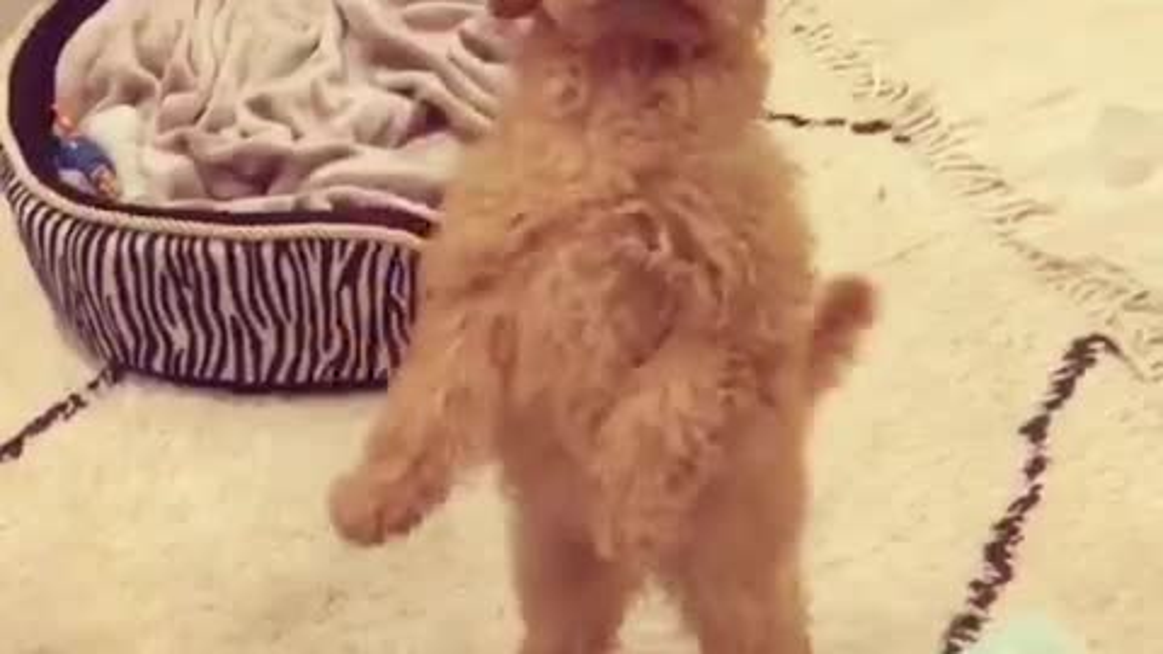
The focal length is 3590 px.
Is the spot at [575, 415] farther from the camera than the small colorful dog toy at pixel [83, 158], or is it the other way around?
Answer: Farther: the small colorful dog toy at pixel [83, 158]
how far away is the spot at [333, 451] from the camera in this shot
Answer: Its depth is about 278 centimeters.
How far into the scene is the spot at [49, 197], counting from the camera?
Answer: Roughly 283 centimeters from the viewpoint.
The spot at [1035, 272] is how far from the camera?
Answer: Roughly 296 centimeters from the viewpoint.
